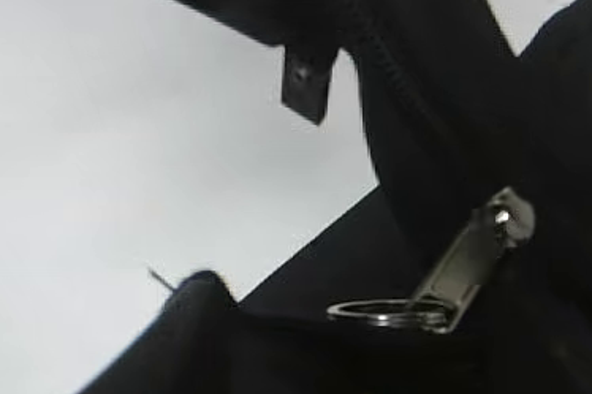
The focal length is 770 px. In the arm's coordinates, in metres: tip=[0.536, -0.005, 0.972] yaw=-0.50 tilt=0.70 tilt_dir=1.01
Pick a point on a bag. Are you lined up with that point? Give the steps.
Bag: pixel (554, 366)
Spot straight below the gripper: (329, 375)
Offset right in the image ≈ 0.020 m
Offset up in the image ≈ -0.005 m
Image right, in the arm's axes = (cos(yaw), sin(yaw)) = (cos(-0.50), sin(-0.50)) = (0.878, -0.479)
Image up, in the arm's axes = (-sin(yaw), cos(yaw)) = (0.479, 0.878)
Move = offset right · image right + offset up · image up = 0.020 · (0.878, -0.479) + (-0.005) · (0.479, 0.878) = (0.015, -0.014) m
Goal = tip + move = (0.536, -0.005) + (0.015, -0.014) = (0.551, -0.019) m
Length of the move = √(0.015² + (-0.014)²) = 0.021 m
Lined up (within 0.02 m)? 0.021 ≥ 0.02, so no
